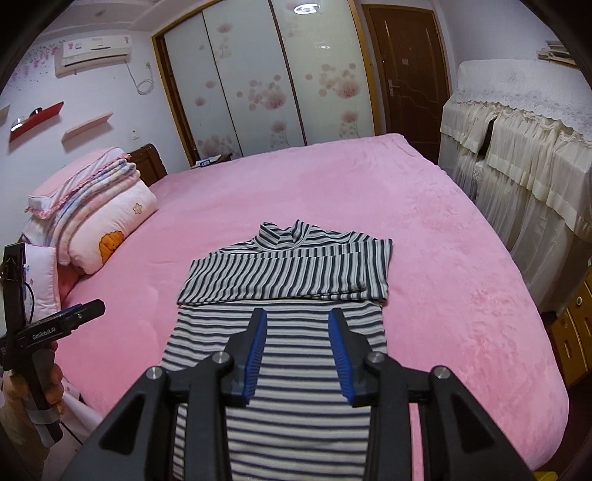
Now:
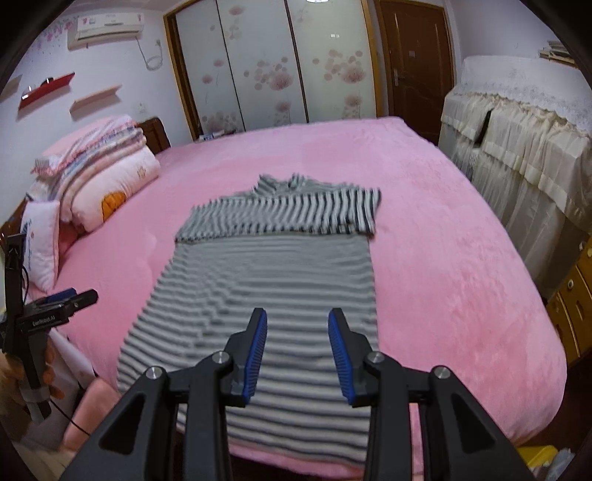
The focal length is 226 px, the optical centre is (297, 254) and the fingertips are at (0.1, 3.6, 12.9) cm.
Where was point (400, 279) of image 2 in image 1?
[415, 353]
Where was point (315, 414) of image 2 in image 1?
out of view
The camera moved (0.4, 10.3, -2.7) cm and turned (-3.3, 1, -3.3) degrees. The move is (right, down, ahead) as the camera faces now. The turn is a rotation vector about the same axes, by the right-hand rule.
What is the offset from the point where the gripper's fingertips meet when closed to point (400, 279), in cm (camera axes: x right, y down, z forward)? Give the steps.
Same point in image 1: (415, 353)
Lens distortion: too large to triangulate
Depth ≈ 32.5 cm
Right of the camera ≈ 16.0 cm
Down from the camera ≈ 4.0 cm
Offset = (right, down, depth) − fingertips = (16.0, 4.0, 32.5) − (0.1, 3.6, 12.9) = (15.9, 0.4, 19.6) cm
Would closing now pinch that exact spot? no
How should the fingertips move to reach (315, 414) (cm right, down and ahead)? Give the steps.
Same point in image 1: out of view, so can't triangulate
Depth ≈ 20.6 cm
Right of the camera ≈ 1.9 cm
Down from the camera ≈ 17.9 cm
Offset = (right, down, depth) − fingertips = (1.9, 17.9, 20.6) − (0.1, 3.6, 12.9) = (1.8, 14.3, 7.7) cm
Would closing now pinch that exact spot? no
